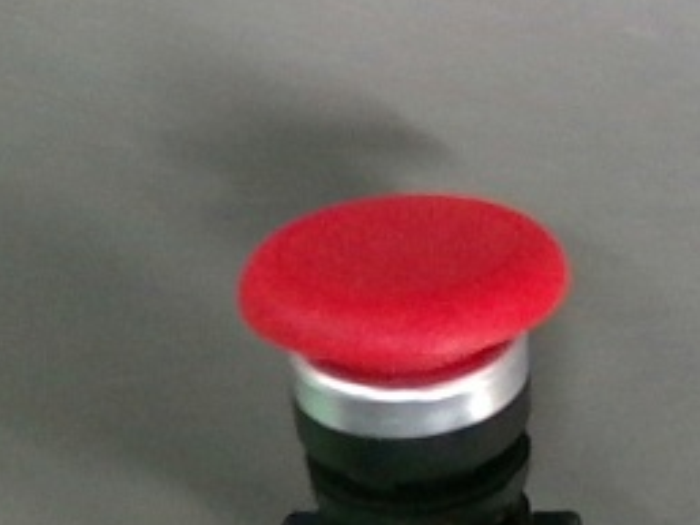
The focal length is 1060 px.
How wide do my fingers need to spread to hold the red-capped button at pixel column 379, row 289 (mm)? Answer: 39 mm
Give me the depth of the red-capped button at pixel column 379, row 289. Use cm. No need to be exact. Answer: 12 cm
